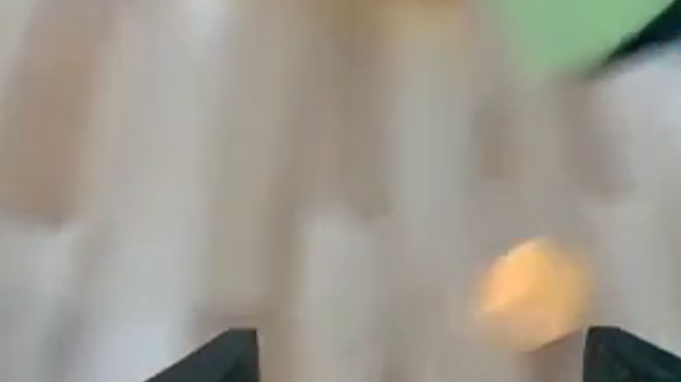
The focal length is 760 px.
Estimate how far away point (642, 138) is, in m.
0.43
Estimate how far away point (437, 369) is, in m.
0.30
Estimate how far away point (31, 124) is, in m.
0.28
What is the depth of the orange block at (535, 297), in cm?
30.9
